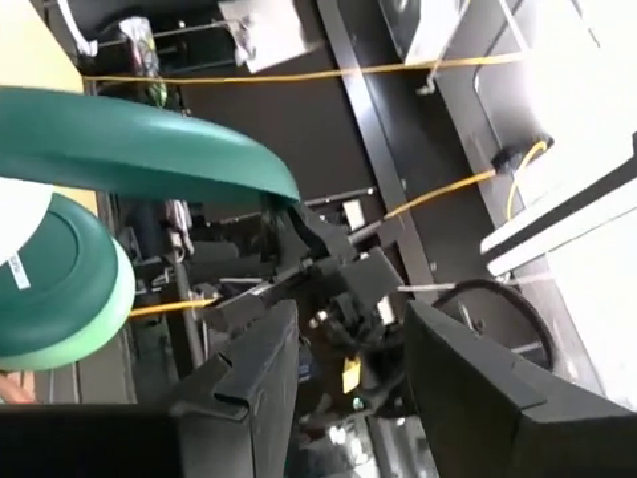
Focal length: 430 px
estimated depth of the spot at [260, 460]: 6 cm
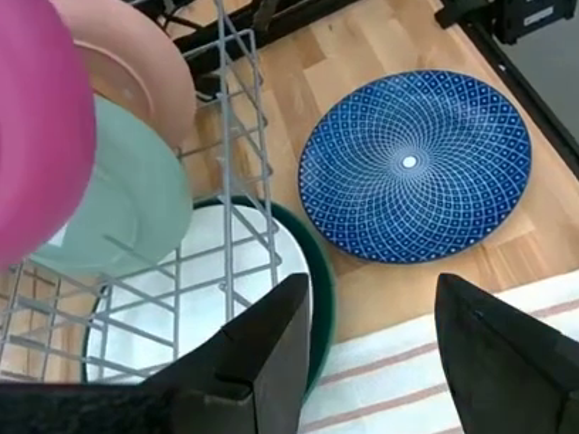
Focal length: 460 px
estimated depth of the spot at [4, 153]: 22 cm
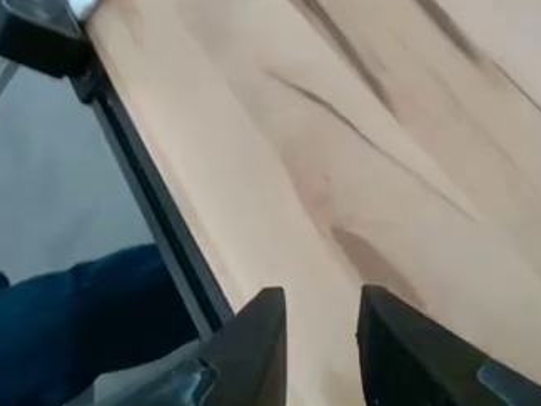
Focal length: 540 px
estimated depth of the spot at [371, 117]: 20 cm
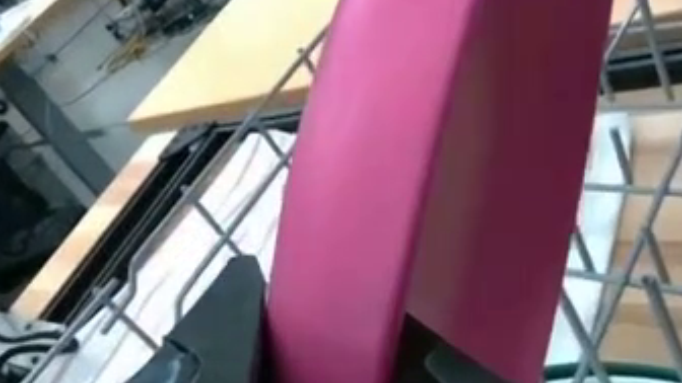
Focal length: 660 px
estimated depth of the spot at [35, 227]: 246 cm
